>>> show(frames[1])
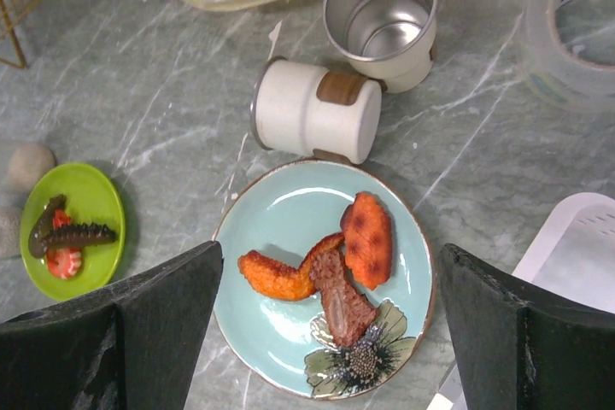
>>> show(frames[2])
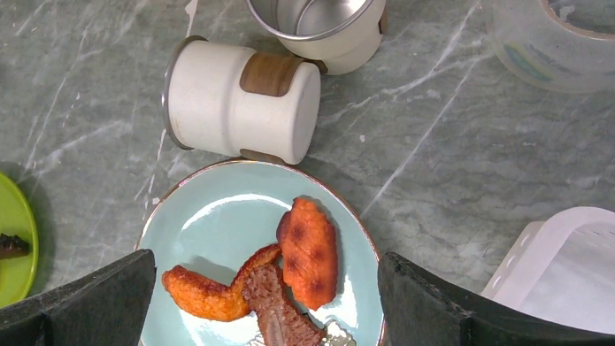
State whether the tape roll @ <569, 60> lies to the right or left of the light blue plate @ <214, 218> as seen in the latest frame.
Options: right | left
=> right
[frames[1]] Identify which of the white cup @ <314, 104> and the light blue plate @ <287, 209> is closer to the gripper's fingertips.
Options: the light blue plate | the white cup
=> the white cup
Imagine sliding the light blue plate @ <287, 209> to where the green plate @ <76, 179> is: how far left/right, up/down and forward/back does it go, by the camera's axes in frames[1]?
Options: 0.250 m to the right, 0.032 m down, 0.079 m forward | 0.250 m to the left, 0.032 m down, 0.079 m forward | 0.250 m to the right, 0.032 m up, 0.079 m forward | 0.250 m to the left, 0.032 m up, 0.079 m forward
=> 0.250 m to the left, 0.032 m up, 0.079 m forward
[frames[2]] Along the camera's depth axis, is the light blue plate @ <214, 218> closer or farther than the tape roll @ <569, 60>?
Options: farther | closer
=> farther
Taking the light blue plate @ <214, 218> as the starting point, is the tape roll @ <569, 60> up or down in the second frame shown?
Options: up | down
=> up
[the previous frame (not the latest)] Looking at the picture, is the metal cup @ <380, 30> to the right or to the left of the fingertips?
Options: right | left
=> right
